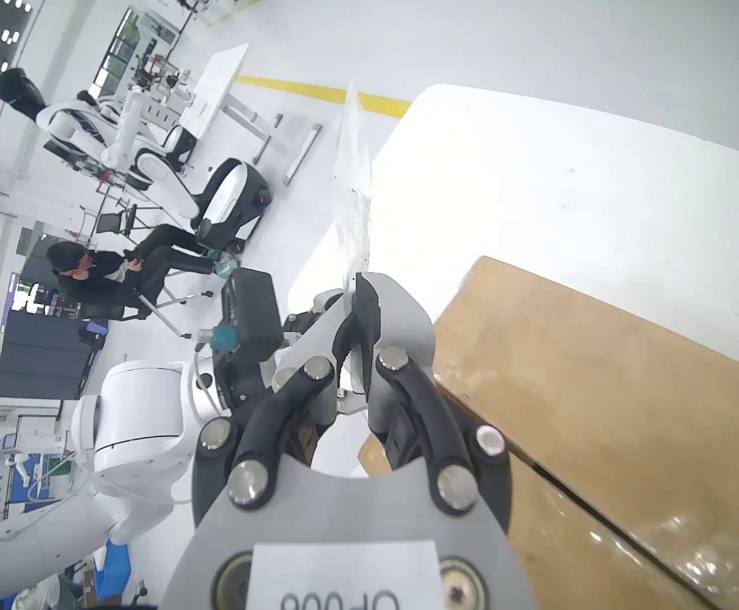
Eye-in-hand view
Question: How far into the scene is pixel column 292, row 112, counting from the camera?
[A] 1159 millimetres
[B] 2189 millimetres
Answer: [B] 2189 millimetres

Question: Give me the range from the camera to pixel column 450, row 248.
[A] 223 millimetres
[B] 891 millimetres
[C] 446 millimetres
Answer: [C] 446 millimetres

Question: Checking: how far is pixel column 119, row 341 from my camera right now?
[A] 3754 millimetres
[B] 7778 millimetres
Answer: [A] 3754 millimetres

Question: camera to pixel column 321, row 424 distance pls
[A] 60 millimetres
[B] 87 millimetres
[C] 29 millimetres
[D] 42 millimetres
Answer: [B] 87 millimetres

Question: I want the one farther from the camera, pixel column 599, row 534 or pixel column 138, row 524.
[A] pixel column 138, row 524
[B] pixel column 599, row 534
Answer: [A] pixel column 138, row 524

Question: Judging from the image, how far is pixel column 599, row 534 from pixel column 119, row 341?
[A] 2865 millimetres
[B] 5011 millimetres
[C] 8764 millimetres
Answer: [B] 5011 millimetres

Question: How far is pixel column 487, row 392 from me, looking through this camera?
[A] 213 millimetres
[B] 447 millimetres
Answer: [A] 213 millimetres

